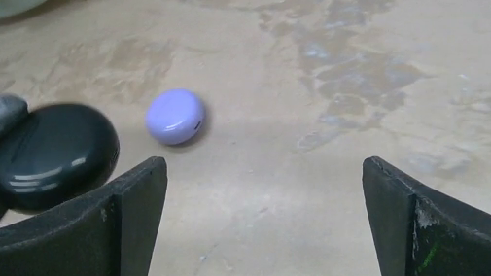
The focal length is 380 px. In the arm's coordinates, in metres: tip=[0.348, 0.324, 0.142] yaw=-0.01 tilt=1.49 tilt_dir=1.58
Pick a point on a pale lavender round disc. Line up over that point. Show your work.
Pale lavender round disc: pixel (175, 116)
Going straight down, the gripper lands at: (310, 253)
Offset right in the picture ≈ -0.099 m
Offset up in the picture ≈ 0.108 m
Picture right, in the arm's axes = (cos(yaw), sin(yaw)) = (cos(-0.01), sin(-0.01)) = (1.000, -0.010)
Picture up, in the arm's axes = (-sin(yaw), cos(yaw)) = (0.010, 1.000)
Move = offset right × picture right + offset up × picture up = -0.099 × (1.000, -0.010) + 0.108 × (0.010, 1.000) = (-0.098, 0.109) m
New position = tip + move = (0.348, 0.324) + (-0.098, 0.109) = (0.250, 0.433) m
Distance to move = √((-0.098)² + 0.109²) = 0.147 m
Lined up already (within 0.02 m)? 0.147 ≥ 0.02, so no
